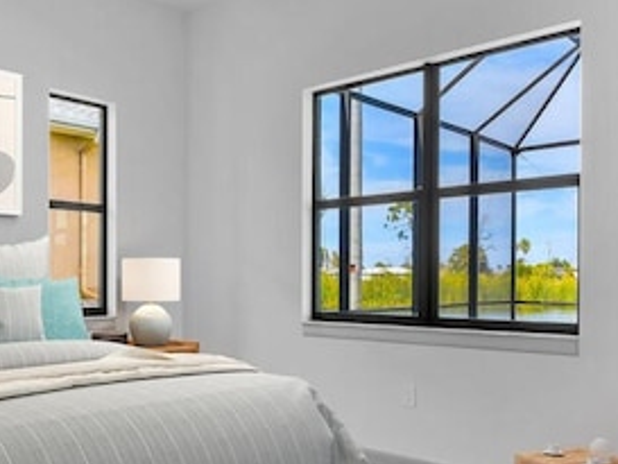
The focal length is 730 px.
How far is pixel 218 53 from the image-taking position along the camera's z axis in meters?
5.39

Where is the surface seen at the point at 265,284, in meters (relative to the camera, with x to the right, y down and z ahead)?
(-0.31, 0.36, 5.01)

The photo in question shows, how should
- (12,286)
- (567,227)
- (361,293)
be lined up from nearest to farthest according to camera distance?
(12,286) < (567,227) < (361,293)

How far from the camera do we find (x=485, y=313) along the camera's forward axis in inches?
169

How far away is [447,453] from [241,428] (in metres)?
2.02

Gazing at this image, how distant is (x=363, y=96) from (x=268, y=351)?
1.77 meters

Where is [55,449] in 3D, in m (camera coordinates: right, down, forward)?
(-0.70, 0.60, 1.90)

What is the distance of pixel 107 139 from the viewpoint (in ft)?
16.3

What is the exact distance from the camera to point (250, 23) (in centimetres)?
521

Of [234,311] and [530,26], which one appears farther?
[234,311]

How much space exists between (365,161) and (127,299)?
1.76 m

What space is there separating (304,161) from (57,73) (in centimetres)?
170

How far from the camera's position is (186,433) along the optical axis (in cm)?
228

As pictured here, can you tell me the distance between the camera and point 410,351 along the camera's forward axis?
4.36 m

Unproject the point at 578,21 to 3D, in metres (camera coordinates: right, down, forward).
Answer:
(1.24, -0.99, 3.92)

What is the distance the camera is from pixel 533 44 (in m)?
4.16

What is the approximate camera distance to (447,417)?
4.18 metres

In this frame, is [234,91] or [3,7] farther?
[234,91]

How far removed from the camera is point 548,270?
4.10 meters

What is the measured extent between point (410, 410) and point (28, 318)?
2.24m

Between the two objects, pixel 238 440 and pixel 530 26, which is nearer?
pixel 238 440

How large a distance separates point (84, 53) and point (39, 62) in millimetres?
375

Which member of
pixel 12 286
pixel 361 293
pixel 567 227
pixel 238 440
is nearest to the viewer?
pixel 238 440
